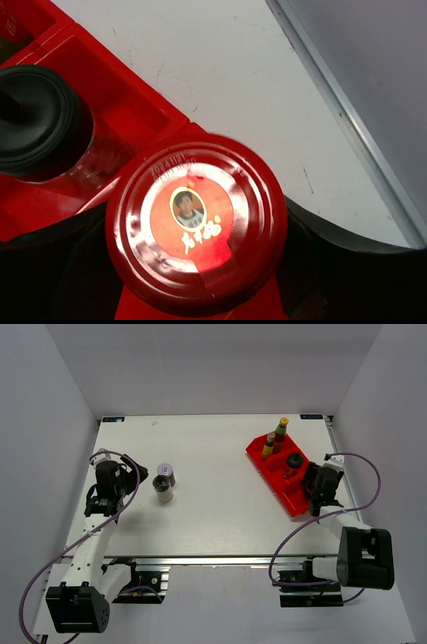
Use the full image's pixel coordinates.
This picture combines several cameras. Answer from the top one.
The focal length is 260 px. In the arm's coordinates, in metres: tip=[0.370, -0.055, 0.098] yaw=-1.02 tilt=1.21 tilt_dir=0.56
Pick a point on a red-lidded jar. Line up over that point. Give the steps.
Red-lidded jar: at (197, 223)
Where the gripper would land: (202, 193)
Error right in the picture ≈ 0.003 m
Error up in the picture ≈ -0.023 m
Picture right, in the arm's axes = (cos(yaw), sin(yaw)) = (cos(-1.02), sin(-1.02)) = (0.523, -0.852)
Picture up, in the arm's axes = (-sin(yaw), cos(yaw)) = (0.852, 0.523)
Move = error right · picture right + error up · picture up = 0.003 · (0.523, -0.852) + (-0.023) · (0.852, 0.523) = (-0.018, -0.015) m
Goal = tip + move = (0.370, -0.055) + (-0.018, -0.015) = (0.352, -0.070) m
Distance to move = √((-0.018)² + (-0.015)²) = 0.023 m
Lined up already (within 0.02 m)? 0.023 ≥ 0.02, so no
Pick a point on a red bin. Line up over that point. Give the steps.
Red bin: at (137, 94)
Where the gripper would land: (202, 193)
Error right in the picture ≈ -0.047 m
Error up in the picture ≈ 0.071 m
Picture right, in the arm's axes = (cos(yaw), sin(yaw)) = (cos(-1.02), sin(-1.02)) = (0.523, -0.852)
Picture up, in the arm's axes = (-sin(yaw), cos(yaw)) = (0.852, 0.523)
Move = error right · picture right + error up · picture up = -0.047 · (0.523, -0.852) + 0.071 · (0.852, 0.523) = (0.036, 0.077) m
Goal = tip + move = (0.370, -0.055) + (0.036, 0.077) = (0.406, 0.022) m
Distance to move = √(0.036² + 0.077²) = 0.085 m
Lined up already (within 0.02 m)? 0.085 ≥ 0.02, so no
